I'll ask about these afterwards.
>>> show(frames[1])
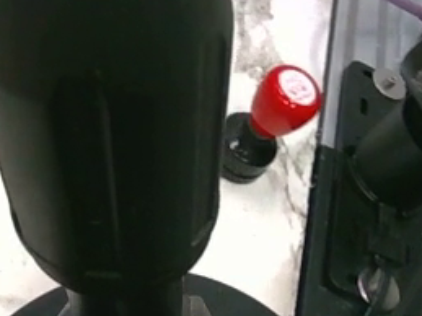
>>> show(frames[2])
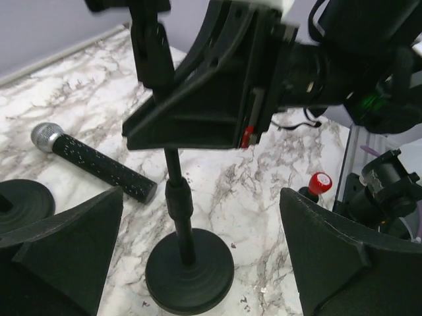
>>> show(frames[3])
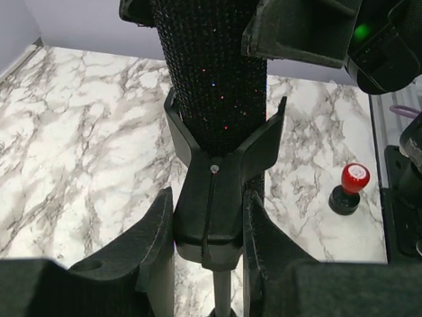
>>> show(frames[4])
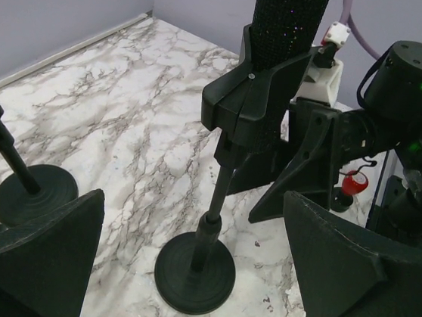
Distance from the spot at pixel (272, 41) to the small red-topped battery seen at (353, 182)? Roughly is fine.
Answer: 36cm
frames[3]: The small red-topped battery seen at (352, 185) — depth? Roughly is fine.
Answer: 45cm
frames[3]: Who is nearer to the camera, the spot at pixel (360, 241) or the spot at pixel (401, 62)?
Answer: the spot at pixel (401, 62)
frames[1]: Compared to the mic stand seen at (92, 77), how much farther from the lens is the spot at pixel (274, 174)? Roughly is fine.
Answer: 36cm
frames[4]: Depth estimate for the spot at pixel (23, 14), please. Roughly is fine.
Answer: 58cm
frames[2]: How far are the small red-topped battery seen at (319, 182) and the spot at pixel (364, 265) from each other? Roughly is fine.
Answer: 39cm
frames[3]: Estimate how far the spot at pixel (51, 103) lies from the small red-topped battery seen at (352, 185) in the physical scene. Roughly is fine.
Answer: 55cm
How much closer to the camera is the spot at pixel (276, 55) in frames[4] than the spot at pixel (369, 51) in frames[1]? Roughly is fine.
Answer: 36cm
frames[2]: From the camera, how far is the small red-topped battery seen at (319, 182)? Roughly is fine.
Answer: 43cm
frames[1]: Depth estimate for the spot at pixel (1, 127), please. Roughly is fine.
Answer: 7cm
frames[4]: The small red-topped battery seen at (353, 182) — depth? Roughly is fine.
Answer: 46cm
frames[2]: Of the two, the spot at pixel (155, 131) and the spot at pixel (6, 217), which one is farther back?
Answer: the spot at pixel (6, 217)
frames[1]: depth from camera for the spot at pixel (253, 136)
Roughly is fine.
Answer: 39cm
